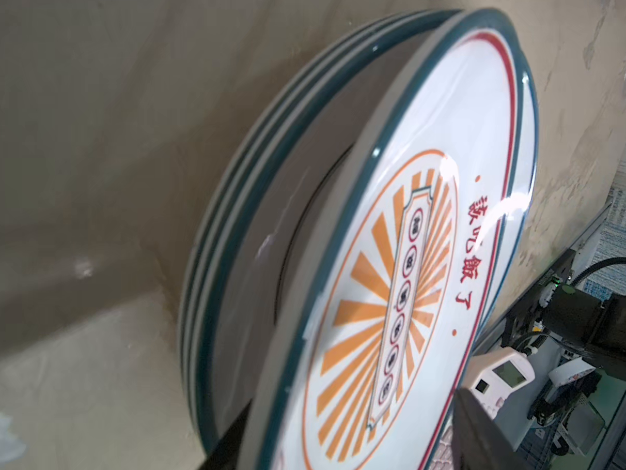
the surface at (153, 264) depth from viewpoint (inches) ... 5
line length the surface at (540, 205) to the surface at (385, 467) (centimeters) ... 28
